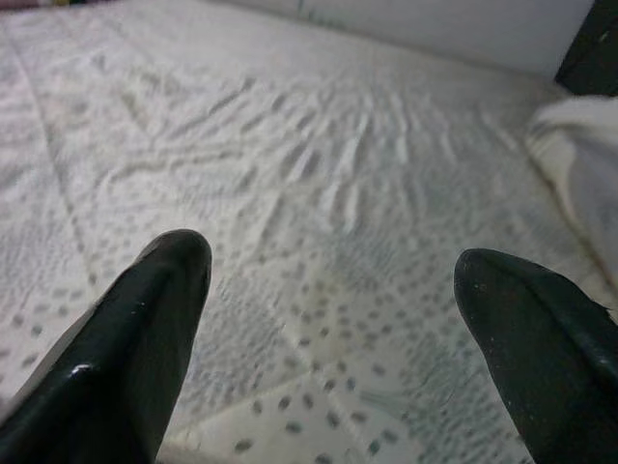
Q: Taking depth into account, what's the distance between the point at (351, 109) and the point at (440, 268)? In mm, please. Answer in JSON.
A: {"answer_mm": 402}
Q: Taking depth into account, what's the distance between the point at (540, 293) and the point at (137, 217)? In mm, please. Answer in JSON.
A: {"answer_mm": 331}
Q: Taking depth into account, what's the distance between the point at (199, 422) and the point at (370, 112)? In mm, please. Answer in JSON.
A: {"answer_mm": 588}
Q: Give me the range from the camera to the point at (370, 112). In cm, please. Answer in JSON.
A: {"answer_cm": 68.4}
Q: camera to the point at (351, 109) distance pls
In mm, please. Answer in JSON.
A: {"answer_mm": 678}
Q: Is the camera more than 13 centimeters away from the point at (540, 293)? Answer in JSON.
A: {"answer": false}
